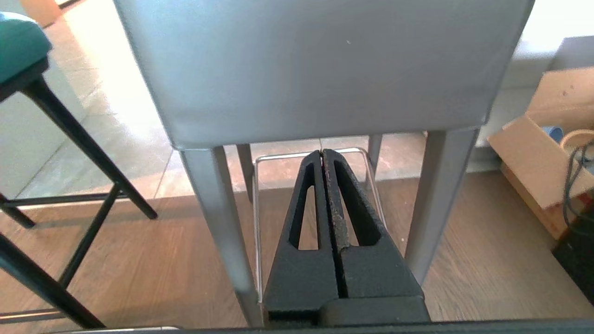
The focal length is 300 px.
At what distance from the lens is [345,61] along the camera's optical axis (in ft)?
0.969

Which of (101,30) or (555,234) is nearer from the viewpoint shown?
(555,234)

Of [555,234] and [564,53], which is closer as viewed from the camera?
[555,234]

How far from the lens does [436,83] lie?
0.319 meters

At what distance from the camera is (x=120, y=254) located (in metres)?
0.872

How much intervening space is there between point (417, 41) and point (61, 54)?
8.677 feet

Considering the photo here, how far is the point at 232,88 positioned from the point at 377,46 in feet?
0.495

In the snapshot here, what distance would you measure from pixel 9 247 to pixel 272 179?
70.7cm

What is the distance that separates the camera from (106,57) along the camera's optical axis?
1.997 metres

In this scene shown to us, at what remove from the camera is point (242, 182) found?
1.060 metres

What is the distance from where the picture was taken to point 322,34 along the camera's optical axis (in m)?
0.277

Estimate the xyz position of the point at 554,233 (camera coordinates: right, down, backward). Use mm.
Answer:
(718, 184, -830)

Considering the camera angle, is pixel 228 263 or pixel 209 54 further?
pixel 228 263

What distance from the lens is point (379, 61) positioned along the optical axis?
0.298m

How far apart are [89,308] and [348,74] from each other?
87.6 cm

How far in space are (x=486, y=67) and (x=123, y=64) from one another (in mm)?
2125

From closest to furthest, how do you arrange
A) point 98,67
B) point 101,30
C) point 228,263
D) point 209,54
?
1. point 209,54
2. point 228,263
3. point 98,67
4. point 101,30

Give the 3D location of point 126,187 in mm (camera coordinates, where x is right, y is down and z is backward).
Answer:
(-493, 56, -842)

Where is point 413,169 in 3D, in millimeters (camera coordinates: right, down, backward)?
(410, 6, -1068)

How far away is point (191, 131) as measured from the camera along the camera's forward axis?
338mm

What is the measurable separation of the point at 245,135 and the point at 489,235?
0.833m

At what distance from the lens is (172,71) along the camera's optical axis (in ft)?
0.953

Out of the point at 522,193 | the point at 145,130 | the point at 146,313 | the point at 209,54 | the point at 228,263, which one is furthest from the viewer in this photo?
the point at 145,130
